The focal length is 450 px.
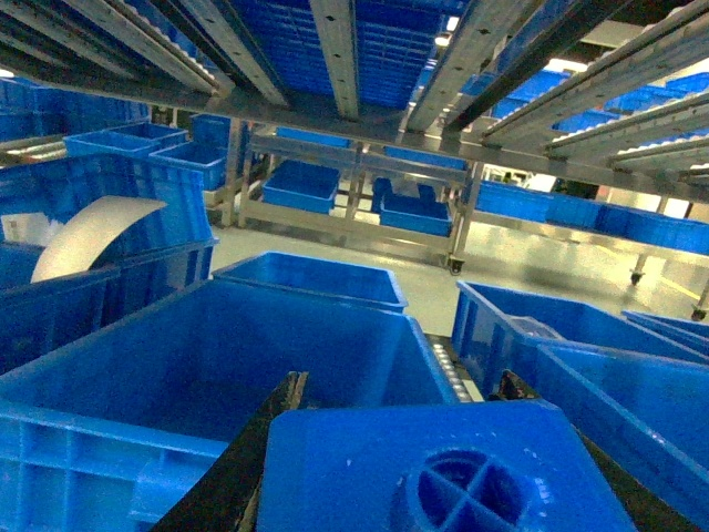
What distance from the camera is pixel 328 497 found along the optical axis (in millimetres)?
58

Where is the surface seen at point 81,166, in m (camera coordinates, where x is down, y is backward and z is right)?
(-0.165, -0.667, -0.425)

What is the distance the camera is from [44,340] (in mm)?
504

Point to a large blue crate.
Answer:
(222, 366)

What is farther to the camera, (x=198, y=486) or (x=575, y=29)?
(x=575, y=29)

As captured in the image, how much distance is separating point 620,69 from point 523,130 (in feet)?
1.061

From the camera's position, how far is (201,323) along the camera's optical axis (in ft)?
2.097

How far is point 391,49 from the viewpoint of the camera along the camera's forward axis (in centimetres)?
58.7

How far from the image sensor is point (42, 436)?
0.812 feet

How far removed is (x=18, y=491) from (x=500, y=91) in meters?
0.682

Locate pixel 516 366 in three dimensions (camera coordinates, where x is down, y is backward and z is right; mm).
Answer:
(139, -682, 235)

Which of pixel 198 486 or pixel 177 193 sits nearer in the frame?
pixel 198 486

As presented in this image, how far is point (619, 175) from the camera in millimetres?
968

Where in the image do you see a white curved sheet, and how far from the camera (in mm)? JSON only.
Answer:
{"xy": [88, 234], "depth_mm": 611}

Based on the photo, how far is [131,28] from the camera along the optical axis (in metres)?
0.608

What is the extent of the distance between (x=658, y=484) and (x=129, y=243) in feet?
2.462

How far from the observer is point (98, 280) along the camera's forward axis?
0.581 meters

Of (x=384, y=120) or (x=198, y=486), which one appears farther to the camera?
(x=384, y=120)

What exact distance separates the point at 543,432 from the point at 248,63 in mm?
698
